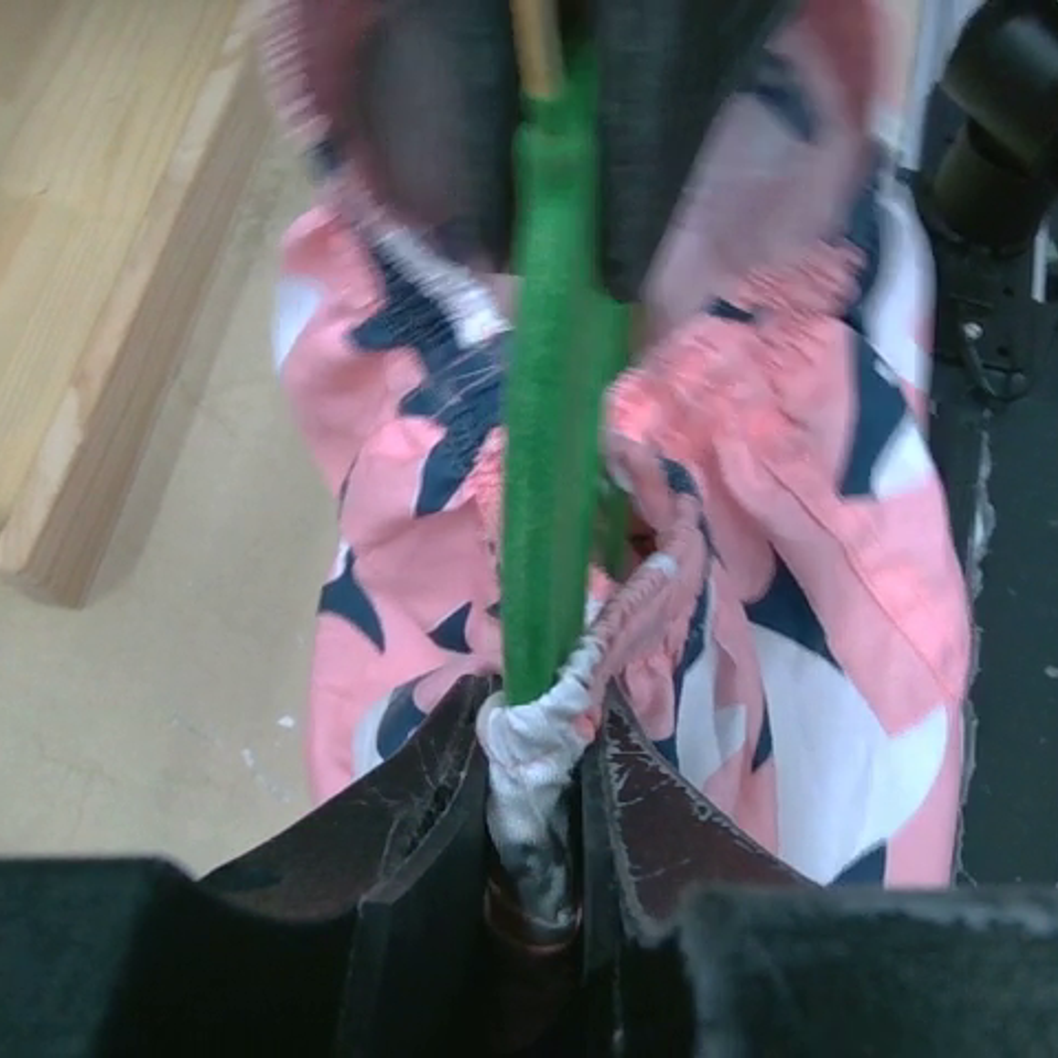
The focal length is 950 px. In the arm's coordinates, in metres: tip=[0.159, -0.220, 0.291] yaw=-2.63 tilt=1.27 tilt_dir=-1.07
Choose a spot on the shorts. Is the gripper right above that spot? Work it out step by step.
Shorts: at (836, 488)
Spot straight below the gripper: (544, 698)
Error right in the picture ≈ 0.062 m
Error up in the picture ≈ 0.057 m
Picture right, in the arm's axes = (cos(yaw), sin(yaw)) = (cos(-2.63), sin(-2.63)) = (-0.872, -0.490)
Picture up, in the arm's axes = (-sin(yaw), cos(yaw)) = (0.490, -0.872)
Move = error right × picture right + error up × picture up = 0.062 × (-0.872, -0.490) + 0.057 × (0.490, -0.872) = (-0.026, -0.080) m
Goal = tip + move = (0.159, -0.220) + (-0.026, -0.080) = (0.133, -0.300) m
Length of the move = √((-0.026)² + (-0.080)²) = 0.084 m
Lined up (within 0.02 m)? 0.084 ≥ 0.02, so no
